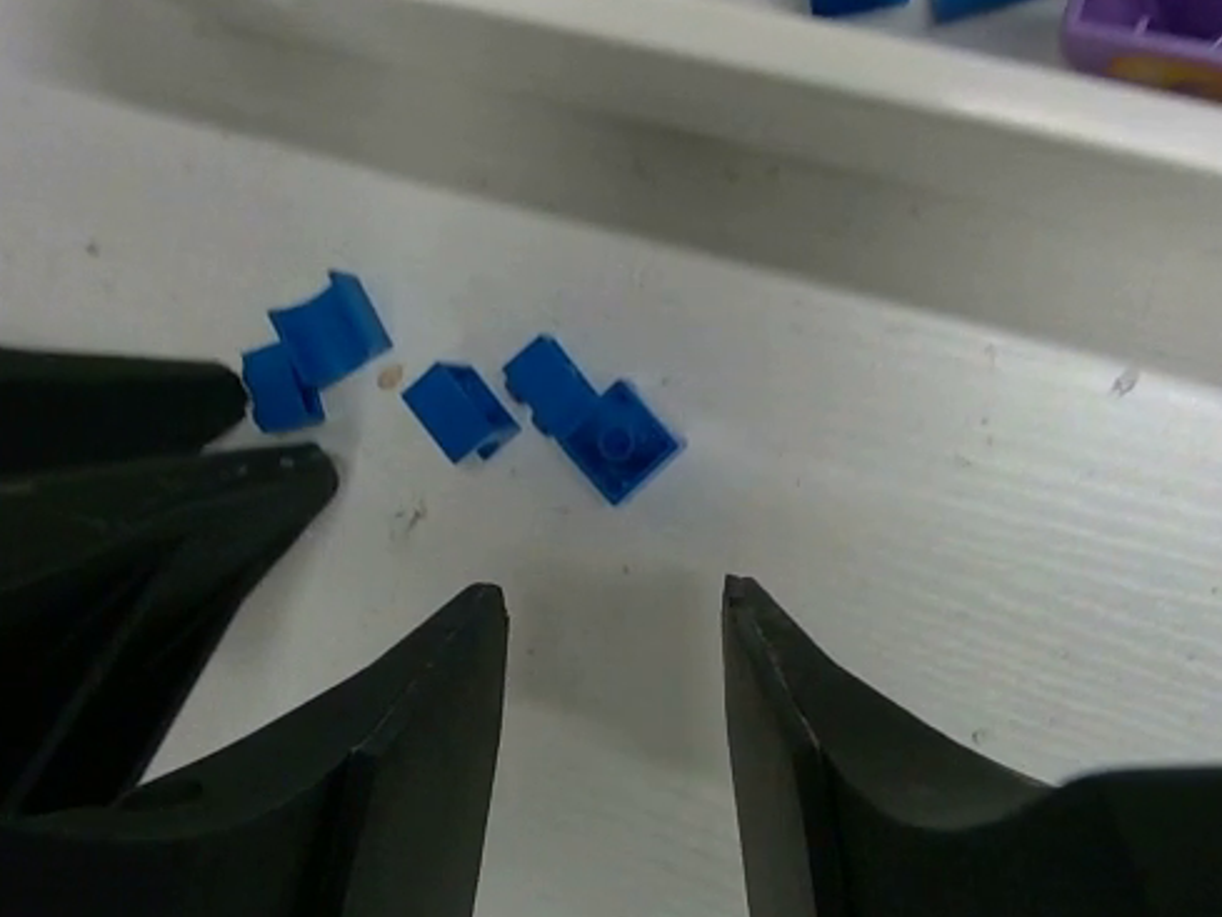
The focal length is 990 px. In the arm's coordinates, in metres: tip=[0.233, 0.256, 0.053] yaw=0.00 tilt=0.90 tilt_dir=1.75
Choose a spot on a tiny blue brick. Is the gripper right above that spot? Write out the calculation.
Tiny blue brick: pixel (451, 398)
Spot straight below the gripper: (654, 582)
Gap right in the picture ≈ -0.032 m
Gap up in the picture ≈ 0.033 m
Picture right, in the arm's axes = (cos(yaw), sin(yaw)) = (cos(0.00), sin(0.00)) = (1.000, 0.000)
Picture up, in the arm's axes = (-sin(yaw), cos(yaw)) = (0.000, 1.000)
Move = gap right * picture right + gap up * picture up = -0.032 * (1.000, 0.000) + 0.033 * (0.000, 1.000) = (-0.032, 0.033) m
Target = tip + move = (0.233, 0.256) + (-0.032, 0.033) = (0.201, 0.289) m
Length of the move = sqrt((-0.032)^2 + 0.033^2) = 0.046 m
Lined up (within 0.02 m)? 0.046 >= 0.02, so no
